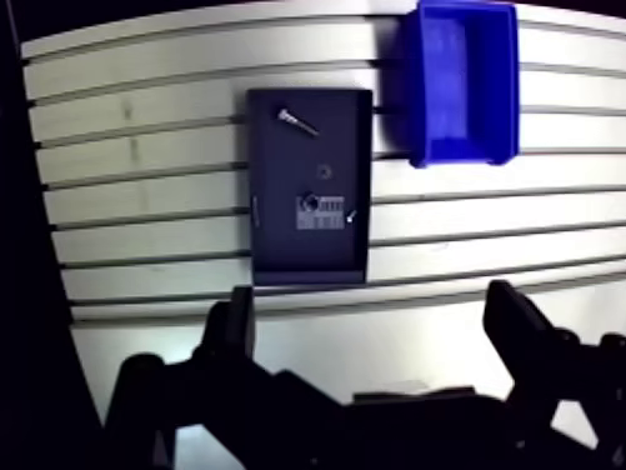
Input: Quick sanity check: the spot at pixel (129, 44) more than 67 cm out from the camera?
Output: No.
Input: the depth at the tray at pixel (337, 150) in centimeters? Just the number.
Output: 50.2
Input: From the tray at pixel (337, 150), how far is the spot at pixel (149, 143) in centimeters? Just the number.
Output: 20.3
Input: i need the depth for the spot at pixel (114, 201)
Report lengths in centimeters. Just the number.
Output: 50.8
